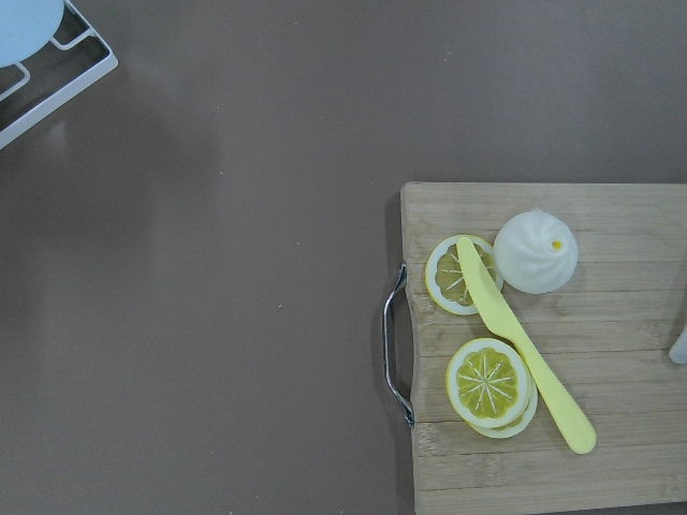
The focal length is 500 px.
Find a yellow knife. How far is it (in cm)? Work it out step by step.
Position in the image: (575, 428)
Endpoints: (457, 250), (589, 451)
Apparent size = √((589 - 457)² + (451 - 250)²) = 240 px
Physical size ≈ 16.8 cm
Distance from the camera = focal length · physical size / apparent size = 500 · 16.8 / 240 = 35.0 cm
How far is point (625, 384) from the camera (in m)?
0.368
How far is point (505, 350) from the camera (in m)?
0.345
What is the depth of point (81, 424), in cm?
33.4
